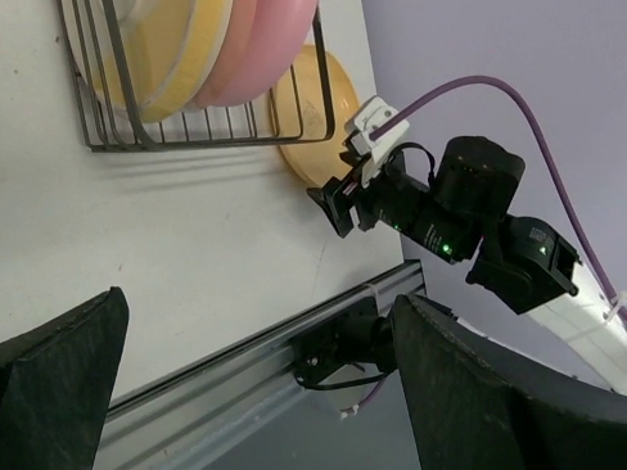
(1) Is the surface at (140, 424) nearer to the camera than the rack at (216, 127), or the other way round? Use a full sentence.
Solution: Of the surface at (140, 424) and the rack at (216, 127), the one nearer the lens is the surface at (140, 424).
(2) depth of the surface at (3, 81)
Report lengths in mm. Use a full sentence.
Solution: The camera is separated from the surface at (3, 81) by 370 mm.
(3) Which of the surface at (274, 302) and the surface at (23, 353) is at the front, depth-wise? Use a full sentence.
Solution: Of the surface at (274, 302) and the surface at (23, 353), the one in front from the camera's view is the surface at (23, 353).
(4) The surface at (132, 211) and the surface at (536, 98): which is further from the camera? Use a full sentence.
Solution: Out of the surface at (132, 211) and the surface at (536, 98), the one further from the camera is the surface at (536, 98).
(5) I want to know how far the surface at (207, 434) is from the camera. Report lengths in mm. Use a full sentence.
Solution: The depth of the surface at (207, 434) is 503 mm.
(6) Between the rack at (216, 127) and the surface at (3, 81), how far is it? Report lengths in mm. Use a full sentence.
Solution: The direct distance between the surface at (3, 81) and the rack at (216, 127) works out to 220 mm.
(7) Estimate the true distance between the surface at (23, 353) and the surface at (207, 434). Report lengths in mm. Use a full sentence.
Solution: Going straight from the surface at (23, 353) to the surface at (207, 434) covers 452 mm.
